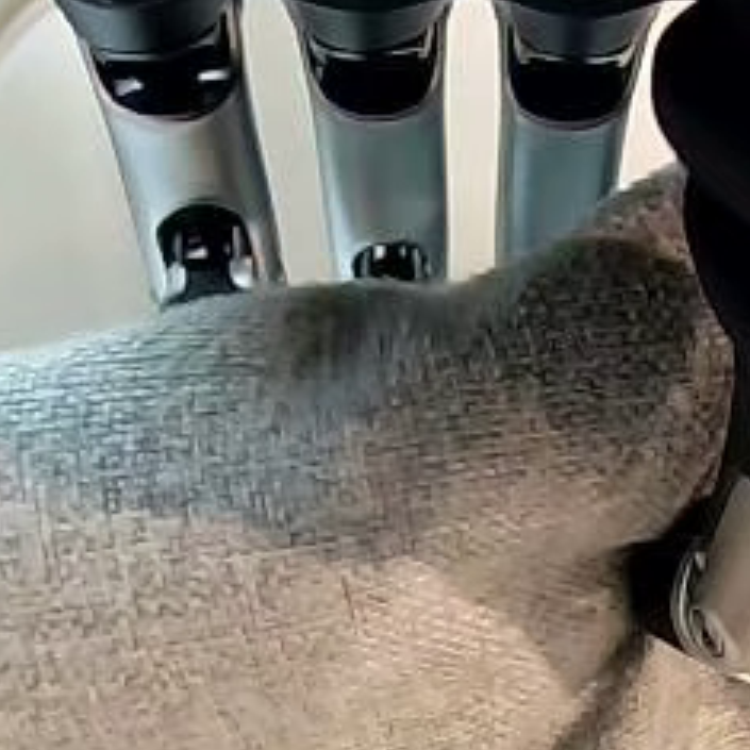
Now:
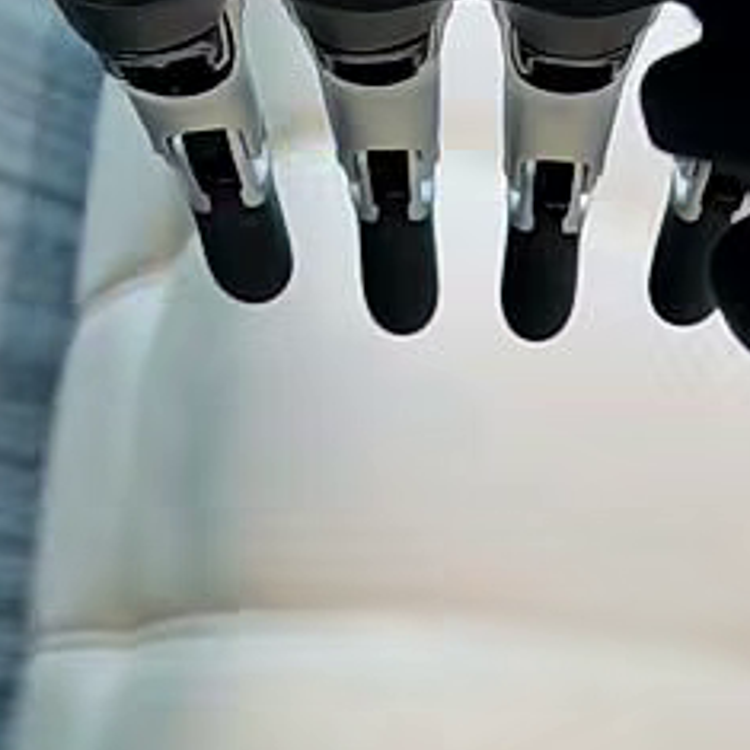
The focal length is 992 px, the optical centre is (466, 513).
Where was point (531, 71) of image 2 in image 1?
on the gripper
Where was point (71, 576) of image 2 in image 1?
hidden
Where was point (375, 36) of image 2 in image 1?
on the gripper
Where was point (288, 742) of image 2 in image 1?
hidden
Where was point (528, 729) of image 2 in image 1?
out of view
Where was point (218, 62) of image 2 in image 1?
on the gripper
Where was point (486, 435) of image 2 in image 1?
out of view
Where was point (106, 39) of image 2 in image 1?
on the gripper
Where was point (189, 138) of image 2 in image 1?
on the gripper
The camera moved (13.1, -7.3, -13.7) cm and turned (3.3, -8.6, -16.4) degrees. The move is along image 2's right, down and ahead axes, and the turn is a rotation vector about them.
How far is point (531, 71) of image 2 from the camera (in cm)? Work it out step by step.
In image 1: it moves with the camera, so can't triangulate
Depth by eye: about 13.5 cm
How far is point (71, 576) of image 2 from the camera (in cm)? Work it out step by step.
In image 1: hidden, so can't triangulate
Depth by eye: about 50.6 cm
